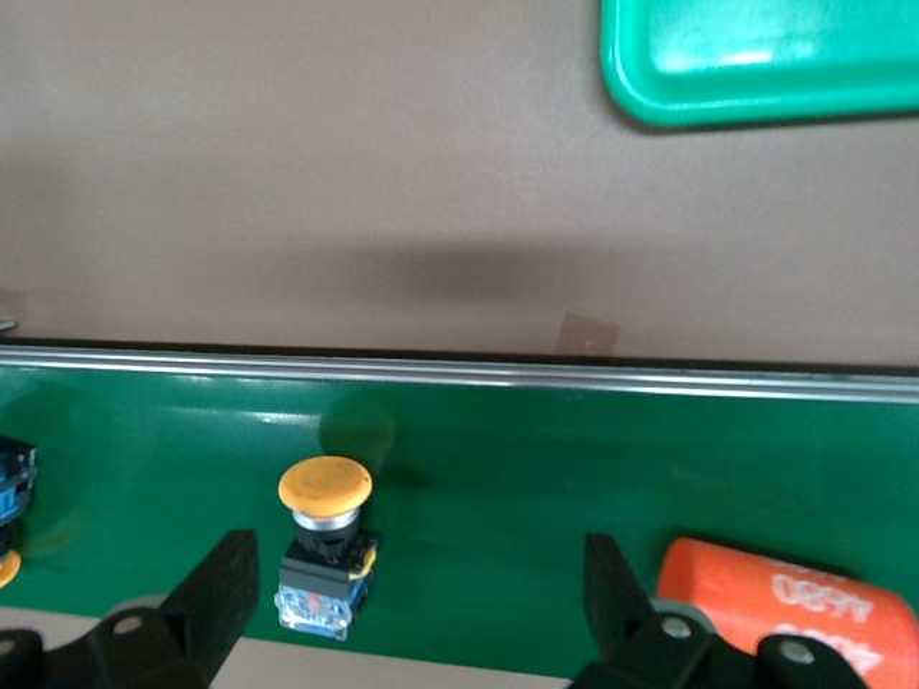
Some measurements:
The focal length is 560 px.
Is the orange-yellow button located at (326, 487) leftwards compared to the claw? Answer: yes
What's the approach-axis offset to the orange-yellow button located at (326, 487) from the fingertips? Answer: Roughly 7.7cm ahead of the tips.
